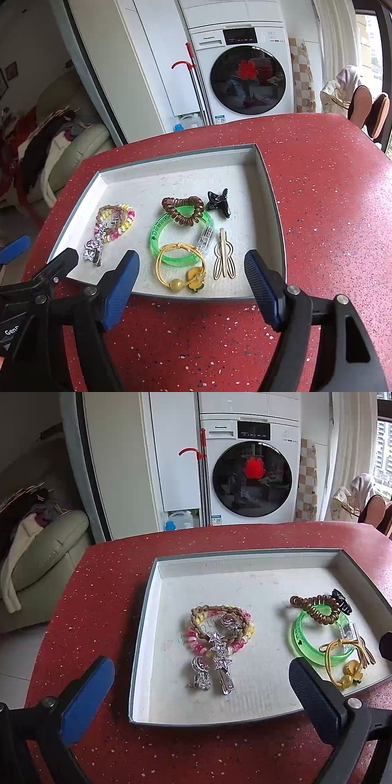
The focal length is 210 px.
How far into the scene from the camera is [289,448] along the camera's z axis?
3.120ft

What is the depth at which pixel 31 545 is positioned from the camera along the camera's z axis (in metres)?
0.673

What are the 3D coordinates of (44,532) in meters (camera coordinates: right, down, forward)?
(-0.661, -0.251, 0.712)

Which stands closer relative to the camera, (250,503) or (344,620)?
(344,620)

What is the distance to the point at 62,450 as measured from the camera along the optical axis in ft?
2.980

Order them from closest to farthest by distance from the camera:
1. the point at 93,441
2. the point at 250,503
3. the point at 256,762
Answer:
1. the point at 256,762
2. the point at 93,441
3. the point at 250,503

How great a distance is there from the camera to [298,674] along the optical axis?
0.092 m

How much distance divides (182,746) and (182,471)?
1256 millimetres

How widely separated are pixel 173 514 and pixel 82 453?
0.702 m

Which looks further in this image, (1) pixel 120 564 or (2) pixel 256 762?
(1) pixel 120 564

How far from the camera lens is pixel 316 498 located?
119.5 centimetres

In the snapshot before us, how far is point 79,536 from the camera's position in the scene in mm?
831

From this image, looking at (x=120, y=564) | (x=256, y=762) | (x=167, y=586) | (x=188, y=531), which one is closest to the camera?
(x=256, y=762)

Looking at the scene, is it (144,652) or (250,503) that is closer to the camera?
(144,652)

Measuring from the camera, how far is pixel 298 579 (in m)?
0.273

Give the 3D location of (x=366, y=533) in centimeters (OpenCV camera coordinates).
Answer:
(43.5, -14.9, 39.2)

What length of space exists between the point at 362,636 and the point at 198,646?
196mm

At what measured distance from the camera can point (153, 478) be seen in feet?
2.999

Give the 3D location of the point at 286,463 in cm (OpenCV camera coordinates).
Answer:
(54.1, -76.2, 101.4)

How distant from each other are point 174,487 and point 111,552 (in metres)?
0.939

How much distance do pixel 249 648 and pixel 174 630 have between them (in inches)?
3.24

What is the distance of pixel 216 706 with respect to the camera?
0.157 metres

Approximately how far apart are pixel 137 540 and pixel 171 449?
907 millimetres
